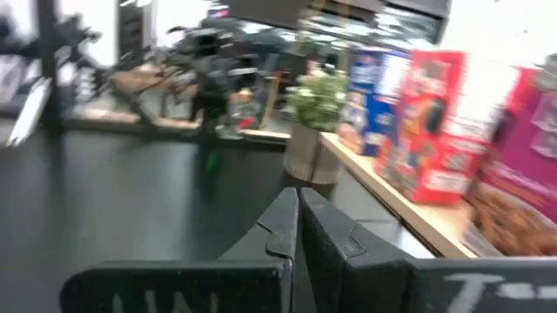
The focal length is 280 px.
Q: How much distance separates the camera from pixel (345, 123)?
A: 38.2 centimeters
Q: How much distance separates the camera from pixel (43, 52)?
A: 60.6 centimeters
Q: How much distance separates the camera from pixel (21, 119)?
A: 56.8 centimeters
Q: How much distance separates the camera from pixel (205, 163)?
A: 55.7 centimeters
